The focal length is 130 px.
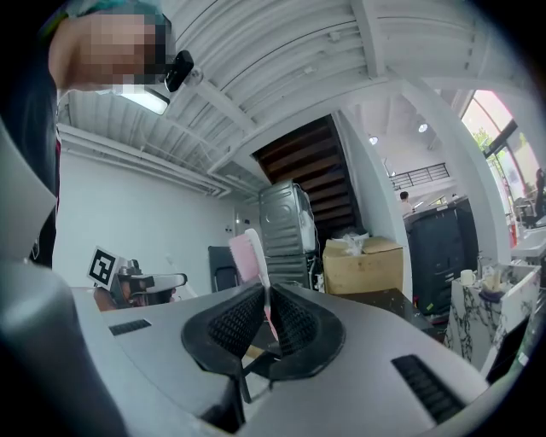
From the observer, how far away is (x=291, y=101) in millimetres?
1225

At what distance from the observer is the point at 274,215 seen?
1461 mm

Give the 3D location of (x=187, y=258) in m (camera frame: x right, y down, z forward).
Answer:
(-1.430, 0.678, 1.900)

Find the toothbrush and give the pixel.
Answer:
[249,257]

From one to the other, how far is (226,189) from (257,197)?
3.233 ft

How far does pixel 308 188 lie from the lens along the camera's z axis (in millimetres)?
2201

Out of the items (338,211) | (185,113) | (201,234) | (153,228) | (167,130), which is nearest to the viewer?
(185,113)

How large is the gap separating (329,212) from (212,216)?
96.95 inches

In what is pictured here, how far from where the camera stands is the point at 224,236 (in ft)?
8.93

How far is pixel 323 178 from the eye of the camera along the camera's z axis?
2.06 metres

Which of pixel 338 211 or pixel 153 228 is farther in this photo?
pixel 338 211

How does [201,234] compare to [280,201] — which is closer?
[280,201]

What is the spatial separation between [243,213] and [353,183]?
2636 millimetres

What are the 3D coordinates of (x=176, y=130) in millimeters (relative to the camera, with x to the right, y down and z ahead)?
(-1355, -1243, 1363)

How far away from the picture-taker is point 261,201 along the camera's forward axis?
158.7 centimetres

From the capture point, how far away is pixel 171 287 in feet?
0.60

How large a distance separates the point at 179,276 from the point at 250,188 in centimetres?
268.4

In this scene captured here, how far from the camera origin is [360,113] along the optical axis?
2.46 metres
